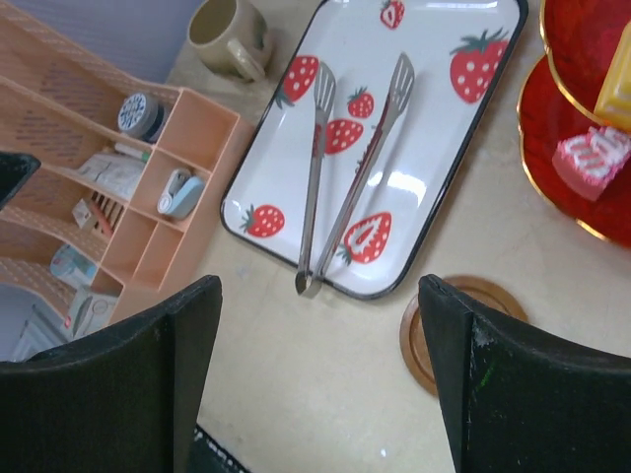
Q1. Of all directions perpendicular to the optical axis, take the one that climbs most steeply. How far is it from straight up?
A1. 57 degrees

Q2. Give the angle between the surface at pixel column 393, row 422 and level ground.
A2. 0 degrees

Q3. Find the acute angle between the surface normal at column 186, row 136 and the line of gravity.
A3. 89 degrees

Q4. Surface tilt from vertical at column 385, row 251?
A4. 89 degrees

